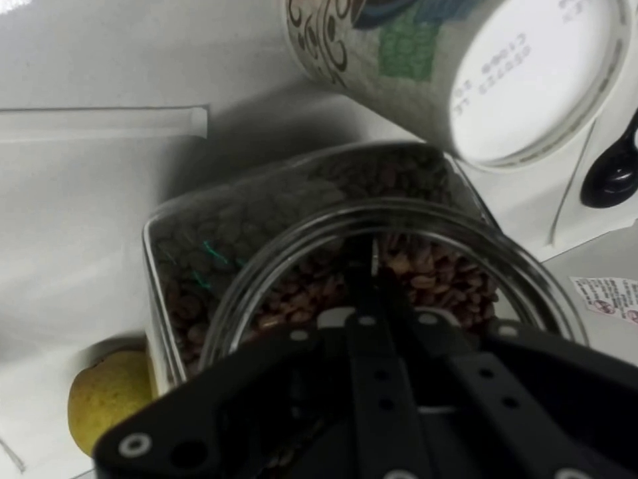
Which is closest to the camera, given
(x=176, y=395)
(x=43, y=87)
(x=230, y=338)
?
(x=176, y=395)

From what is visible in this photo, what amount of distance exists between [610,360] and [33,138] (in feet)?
0.739

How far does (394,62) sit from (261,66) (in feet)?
0.302

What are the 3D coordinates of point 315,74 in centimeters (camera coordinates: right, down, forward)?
(-0.2, -7.5, 22.4)

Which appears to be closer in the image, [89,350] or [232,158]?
[232,158]

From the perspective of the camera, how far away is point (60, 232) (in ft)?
0.787

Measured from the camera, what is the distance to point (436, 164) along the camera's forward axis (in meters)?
0.199

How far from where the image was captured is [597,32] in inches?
5.81

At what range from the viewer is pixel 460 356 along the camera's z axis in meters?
0.106

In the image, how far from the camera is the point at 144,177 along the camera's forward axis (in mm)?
239

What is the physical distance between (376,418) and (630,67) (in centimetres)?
31.5

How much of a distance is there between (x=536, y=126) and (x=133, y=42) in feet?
0.524

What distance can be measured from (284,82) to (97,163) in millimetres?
98

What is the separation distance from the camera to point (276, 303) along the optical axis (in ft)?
0.585

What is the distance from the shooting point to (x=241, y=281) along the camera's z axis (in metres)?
0.144

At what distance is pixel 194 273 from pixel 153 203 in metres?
0.097

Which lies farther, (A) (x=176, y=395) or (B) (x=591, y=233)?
(B) (x=591, y=233)

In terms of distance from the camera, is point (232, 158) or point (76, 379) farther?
point (76, 379)

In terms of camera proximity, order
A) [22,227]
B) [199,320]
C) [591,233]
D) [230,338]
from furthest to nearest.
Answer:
[591,233], [22,227], [199,320], [230,338]

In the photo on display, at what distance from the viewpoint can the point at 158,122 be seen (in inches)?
8.85

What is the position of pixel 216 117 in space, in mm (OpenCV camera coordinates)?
(-50, -59, 234)

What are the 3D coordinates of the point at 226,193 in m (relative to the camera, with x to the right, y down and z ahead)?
(-0.036, -0.018, 0.189)

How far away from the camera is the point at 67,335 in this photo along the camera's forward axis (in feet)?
0.917
